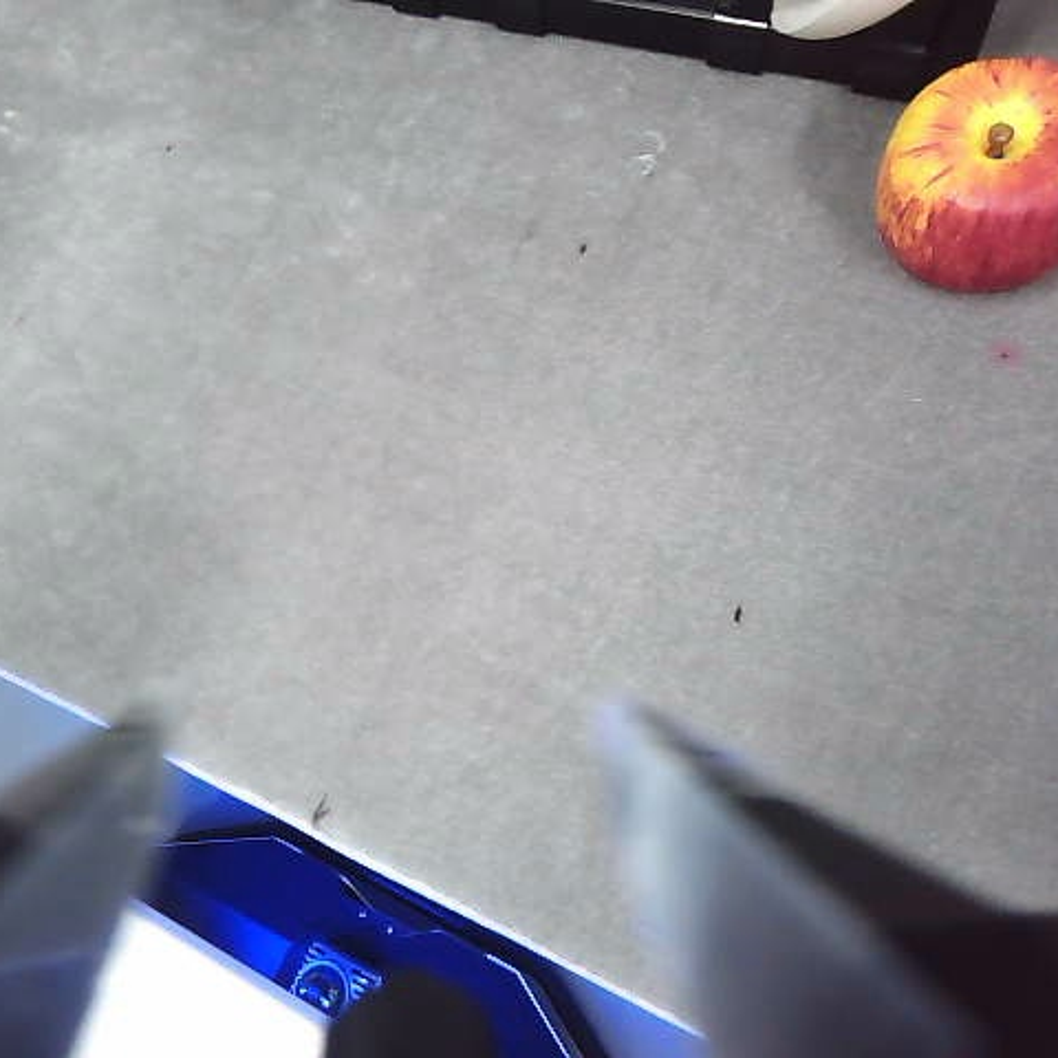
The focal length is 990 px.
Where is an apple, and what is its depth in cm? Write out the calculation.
Location: (984, 170)
Edge pixels: (977, 60), (977, 292)
Size in pixels = 292 - 60 = 232 px
Real size ≈ 7.9 cm
Distance = focal length * real size / size in pixels = 990 * 7.9 / 232 = 33.7 cm
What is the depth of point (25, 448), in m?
0.458
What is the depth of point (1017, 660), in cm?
32.2
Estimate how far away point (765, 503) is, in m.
0.362
